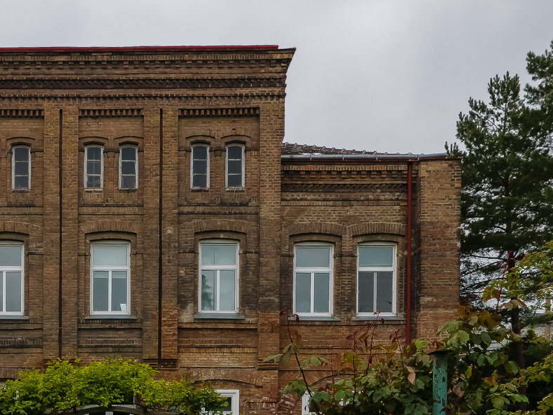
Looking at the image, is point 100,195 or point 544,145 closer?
point 100,195

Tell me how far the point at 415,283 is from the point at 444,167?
316cm

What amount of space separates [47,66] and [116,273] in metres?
5.84

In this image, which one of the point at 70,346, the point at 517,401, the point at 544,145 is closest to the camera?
the point at 517,401

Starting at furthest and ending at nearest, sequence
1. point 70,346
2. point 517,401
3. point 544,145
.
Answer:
point 544,145
point 70,346
point 517,401

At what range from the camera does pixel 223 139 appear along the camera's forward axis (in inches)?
816

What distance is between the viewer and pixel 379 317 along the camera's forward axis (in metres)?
17.7

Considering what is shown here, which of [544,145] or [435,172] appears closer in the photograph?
[435,172]

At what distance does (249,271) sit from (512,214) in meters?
9.88

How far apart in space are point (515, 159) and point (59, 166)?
47.9 ft

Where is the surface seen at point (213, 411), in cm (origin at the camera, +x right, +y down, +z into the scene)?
(-111, 359, 1328)

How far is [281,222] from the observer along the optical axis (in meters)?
20.5

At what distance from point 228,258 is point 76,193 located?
444 cm

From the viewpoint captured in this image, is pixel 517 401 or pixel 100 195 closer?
pixel 517 401

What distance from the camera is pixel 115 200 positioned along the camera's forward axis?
20536mm

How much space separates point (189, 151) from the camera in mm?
20807

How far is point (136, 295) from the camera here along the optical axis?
20.3m

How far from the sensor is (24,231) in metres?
20.3

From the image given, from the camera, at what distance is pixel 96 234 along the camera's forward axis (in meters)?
20.4

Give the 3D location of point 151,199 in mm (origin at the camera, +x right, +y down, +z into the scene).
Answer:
(-3351, -217, 20420)

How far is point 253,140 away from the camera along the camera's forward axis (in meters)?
20.7

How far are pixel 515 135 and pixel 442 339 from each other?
73.2 ft

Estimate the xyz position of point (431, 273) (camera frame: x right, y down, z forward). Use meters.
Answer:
(4.08, 1.76, 20.21)
